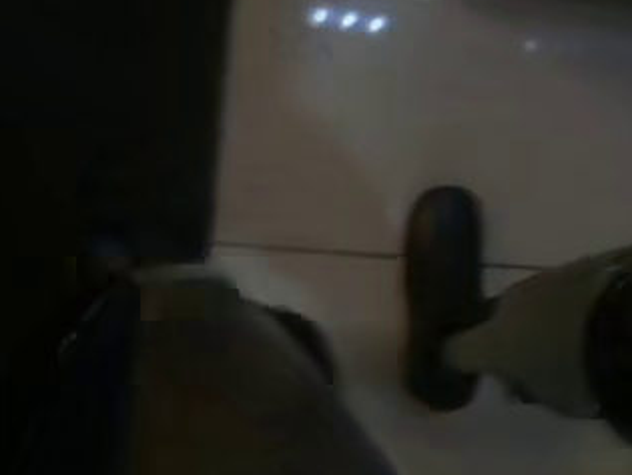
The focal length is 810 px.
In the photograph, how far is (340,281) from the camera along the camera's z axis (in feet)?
2.197

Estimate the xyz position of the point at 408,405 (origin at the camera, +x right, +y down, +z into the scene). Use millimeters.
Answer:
(81, 147, 702)

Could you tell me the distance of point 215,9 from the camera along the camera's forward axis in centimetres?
61.0

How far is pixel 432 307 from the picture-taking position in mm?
666

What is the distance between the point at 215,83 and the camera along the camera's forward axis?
2.026 feet

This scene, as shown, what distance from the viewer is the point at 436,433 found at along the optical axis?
71.0cm

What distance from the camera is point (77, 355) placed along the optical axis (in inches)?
3.33

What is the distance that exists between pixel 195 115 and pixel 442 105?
0.203 metres

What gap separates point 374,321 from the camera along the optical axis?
26.83 inches

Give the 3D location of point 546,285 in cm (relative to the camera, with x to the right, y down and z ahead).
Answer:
(13.5, 2.8, 46.7)

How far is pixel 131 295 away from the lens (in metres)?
0.106

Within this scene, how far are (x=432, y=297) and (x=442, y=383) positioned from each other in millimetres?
79

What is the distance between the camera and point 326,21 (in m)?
0.632

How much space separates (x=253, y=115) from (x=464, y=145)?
0.180 m

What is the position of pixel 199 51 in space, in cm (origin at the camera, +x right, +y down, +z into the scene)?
(-8.9, -14.2, 61.2)

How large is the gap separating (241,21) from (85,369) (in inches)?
22.23
